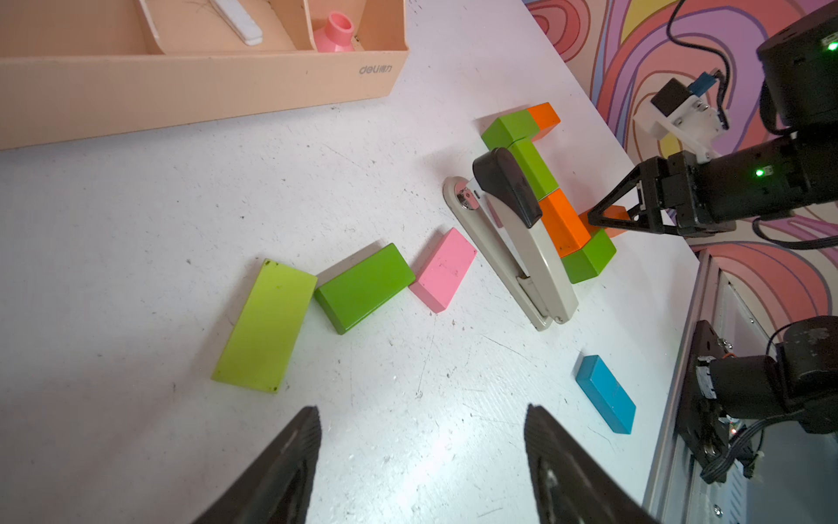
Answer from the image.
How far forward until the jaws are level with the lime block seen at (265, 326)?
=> approximately 5.4 cm
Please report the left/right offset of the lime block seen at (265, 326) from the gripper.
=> left: 7.8 cm
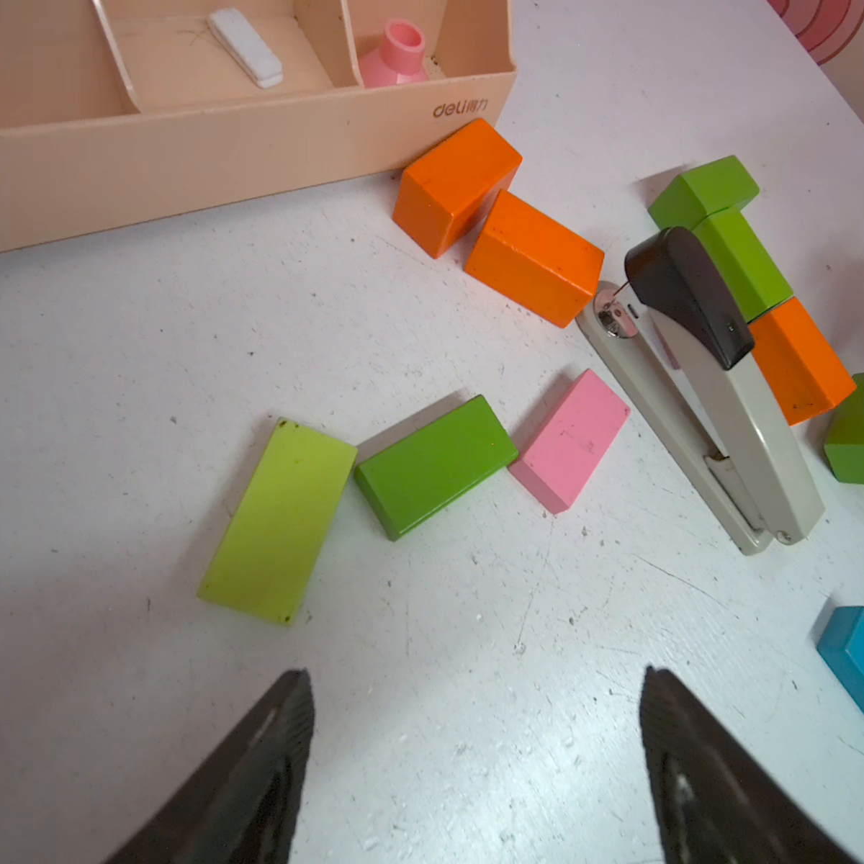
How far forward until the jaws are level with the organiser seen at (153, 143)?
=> approximately 12.1 cm
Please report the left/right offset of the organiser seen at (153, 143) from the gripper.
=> left: 10.7 cm
